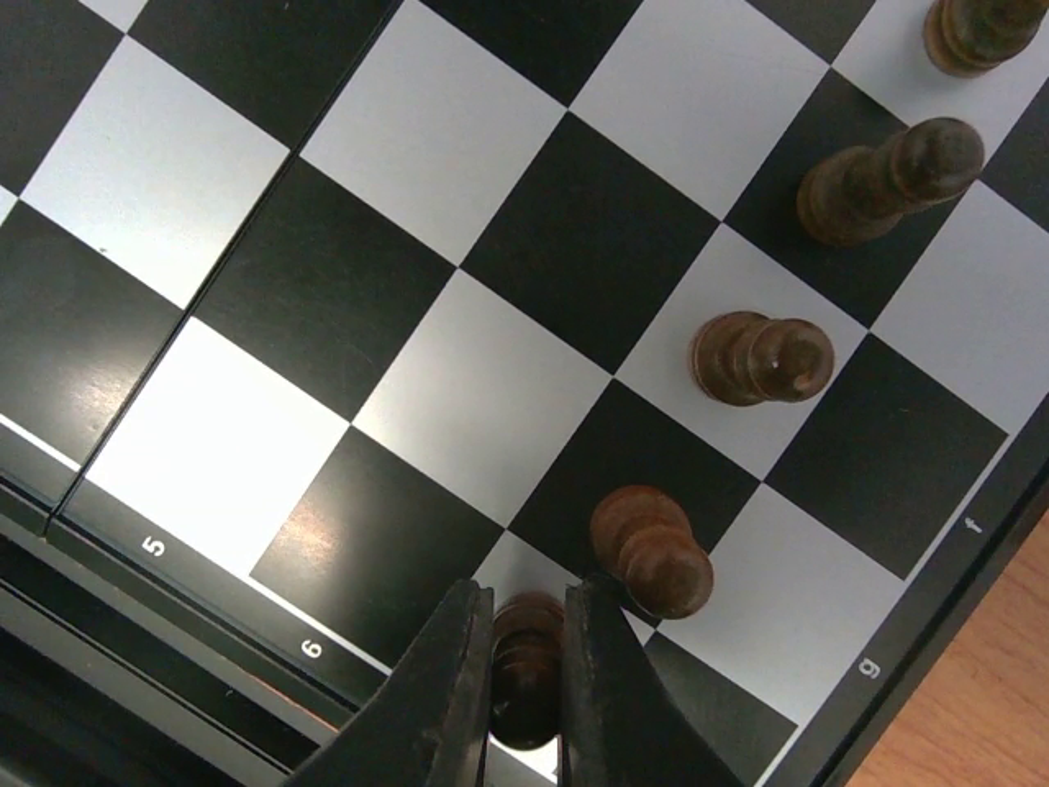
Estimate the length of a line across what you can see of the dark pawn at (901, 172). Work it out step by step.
Real span: about 2.8 cm
Edges: (801, 223), (977, 135)
Apparent span = sqrt((977 - 801)^2 + (223 - 135)^2) = 197 px
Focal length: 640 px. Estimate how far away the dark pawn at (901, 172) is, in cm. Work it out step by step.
Depth = focal length * real span / apparent span = 640 * 2.8 / 197 = 9.1 cm
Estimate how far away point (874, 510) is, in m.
0.111
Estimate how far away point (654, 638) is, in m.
0.111
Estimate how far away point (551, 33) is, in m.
0.104
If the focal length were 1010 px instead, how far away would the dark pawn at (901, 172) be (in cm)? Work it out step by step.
Depth = focal length * real span / apparent span = 1010 * 2.8 / 197 = 14.4 cm
